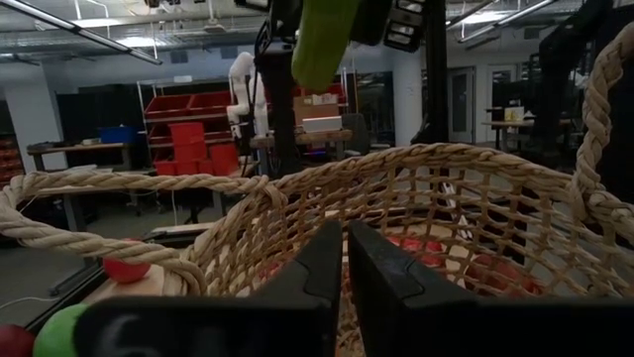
Is the point at (174,237) or is the point at (319,277) the farther one from the camera? Answer in JSON. Answer: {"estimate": "point at (174,237)"}
Could you work out the distance between the point at (293,284) and the point at (371,255) (inches)? Answer in JSON. Answer: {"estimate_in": 1.0}
How much distance lies between the point at (95,329) and the point at (174,237), point to point (inches)? Answer in JSON. Answer: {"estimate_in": 33.7}
